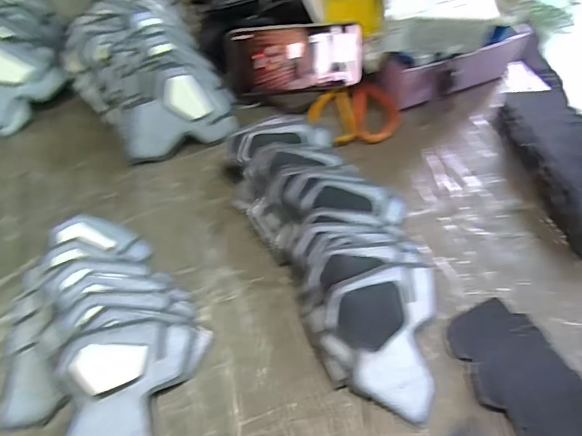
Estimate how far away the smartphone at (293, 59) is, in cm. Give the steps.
Edges: (227, 64), (363, 51)
Physical size across the line of sight ≈ 16.9 cm
Size in the image = √((363 - 227)² + (64 - 51)²) = 137 px
Focal length ≈ 420 px
Depth = focal length × physical size / size in the image = 420 × 16.9 / 137 = 51.8 cm
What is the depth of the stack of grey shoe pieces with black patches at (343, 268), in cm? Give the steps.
Edges: (264, 119), (427, 419)
Physical size across the line of sight ≈ 32.8 cm
Size in the image = √((427 - 264)² + (419 - 119)²) = 341 px
Depth = focal length × physical size / size in the image = 420 × 32.8 / 341 = 40.4 cm
